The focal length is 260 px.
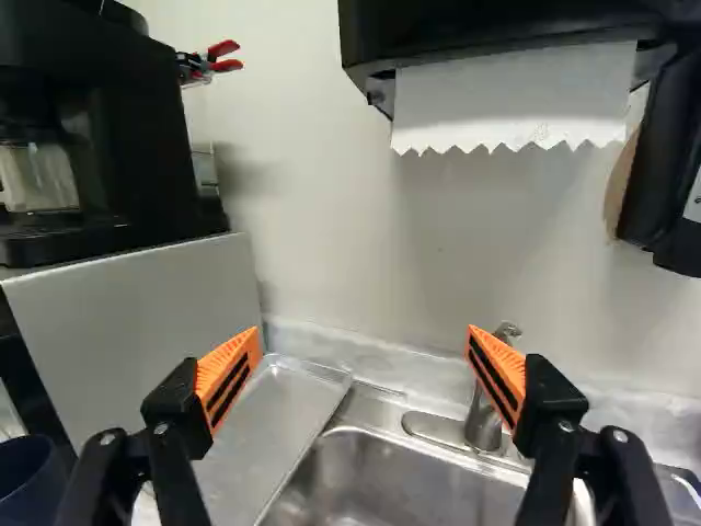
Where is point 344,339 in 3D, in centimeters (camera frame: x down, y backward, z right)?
(14.0, -59.1, -3.7)

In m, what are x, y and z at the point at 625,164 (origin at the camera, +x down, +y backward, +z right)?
(-0.157, -0.353, 0.370)

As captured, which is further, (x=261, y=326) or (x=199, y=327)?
(x=261, y=326)

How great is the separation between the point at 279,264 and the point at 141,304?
0.956ft

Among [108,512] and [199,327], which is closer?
[108,512]

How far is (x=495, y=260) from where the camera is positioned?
45.0 cm

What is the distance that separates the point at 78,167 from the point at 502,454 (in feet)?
2.483

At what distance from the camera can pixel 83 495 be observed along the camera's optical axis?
0.262 feet

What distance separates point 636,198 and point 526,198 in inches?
5.13

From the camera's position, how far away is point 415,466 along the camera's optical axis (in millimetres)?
435

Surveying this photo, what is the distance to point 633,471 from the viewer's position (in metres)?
0.086

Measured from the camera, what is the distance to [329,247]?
564mm

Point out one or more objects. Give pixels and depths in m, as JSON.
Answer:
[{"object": "flat metallic tray", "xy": [268, 427], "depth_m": 0.467}]

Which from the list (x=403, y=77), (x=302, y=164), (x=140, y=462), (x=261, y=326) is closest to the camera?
(x=140, y=462)

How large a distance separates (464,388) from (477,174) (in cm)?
39.3

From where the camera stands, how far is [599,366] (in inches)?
17.23

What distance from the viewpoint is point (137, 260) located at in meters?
0.358

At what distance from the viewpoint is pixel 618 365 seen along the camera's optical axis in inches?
16.76
